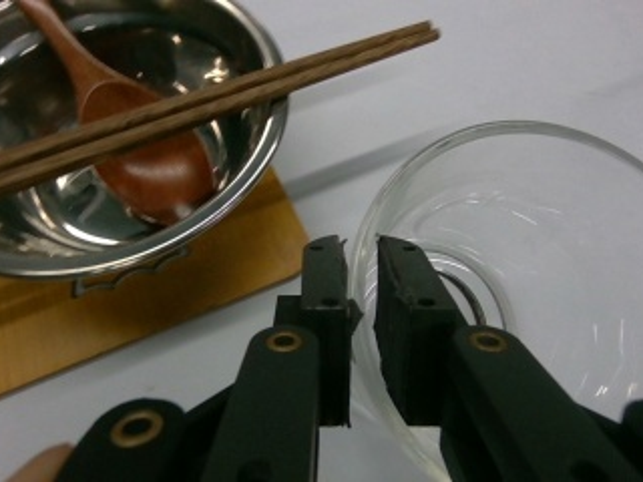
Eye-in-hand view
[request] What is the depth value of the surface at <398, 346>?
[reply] ~3.3in.
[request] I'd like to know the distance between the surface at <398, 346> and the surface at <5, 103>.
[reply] ~7.3in.
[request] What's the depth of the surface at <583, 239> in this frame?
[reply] ~7.4in.
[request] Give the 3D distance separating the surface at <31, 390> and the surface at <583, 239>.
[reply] ~9.0in.
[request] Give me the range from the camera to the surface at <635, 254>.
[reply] ~7.4in.
